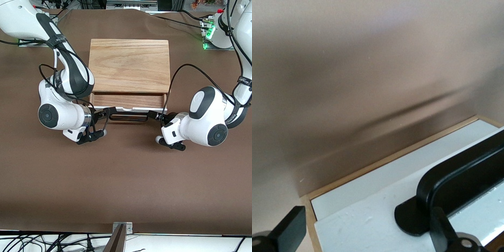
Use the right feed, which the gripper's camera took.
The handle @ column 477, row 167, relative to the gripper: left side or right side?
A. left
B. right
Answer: B.
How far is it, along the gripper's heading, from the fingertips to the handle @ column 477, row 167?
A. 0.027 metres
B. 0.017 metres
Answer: B.
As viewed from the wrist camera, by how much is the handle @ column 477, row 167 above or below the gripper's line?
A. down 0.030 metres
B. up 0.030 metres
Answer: B.
